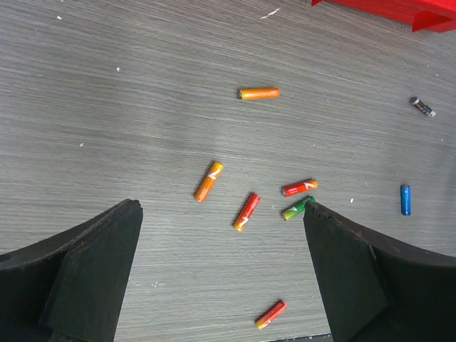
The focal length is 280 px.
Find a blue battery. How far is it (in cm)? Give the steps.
Position in the image: (406, 192)
Opposite edges: (406, 184), (406, 215)
Apparent size = 215 - 184 = 31 px
Actual size ≈ 4.4 cm
Distance = focal length · actual size / apparent size = 280 · 4.4 / 31 = 39.7 cm
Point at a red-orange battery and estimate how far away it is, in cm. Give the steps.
Position in the image: (254, 199)
Opposite edges: (237, 230), (257, 194)
Apparent size = √((257 - 237)² + (230 - 194)²) = 41 px
Actual size ≈ 4.3 cm
Distance = focal length · actual size / apparent size = 280 · 4.3 / 41 = 29.4 cm
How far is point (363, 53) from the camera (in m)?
0.323
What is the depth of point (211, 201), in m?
0.290
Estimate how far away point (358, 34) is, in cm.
31.6
